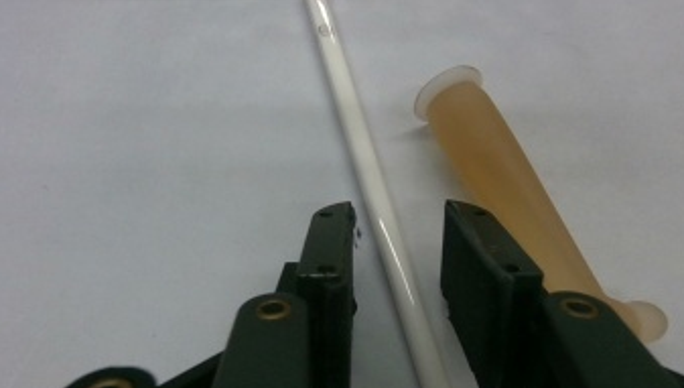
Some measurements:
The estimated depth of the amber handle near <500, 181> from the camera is 11.0 centimetres.
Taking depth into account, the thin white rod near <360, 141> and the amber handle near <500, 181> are 4.2 centimetres apart.
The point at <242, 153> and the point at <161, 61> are 5.0 centimetres apart.
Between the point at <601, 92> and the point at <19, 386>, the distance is 17.8 centimetres.
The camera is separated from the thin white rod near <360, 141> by 13.0 centimetres.
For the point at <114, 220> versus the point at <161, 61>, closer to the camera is the point at <114, 220>.
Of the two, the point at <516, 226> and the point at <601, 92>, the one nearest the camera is the point at <516, 226>.
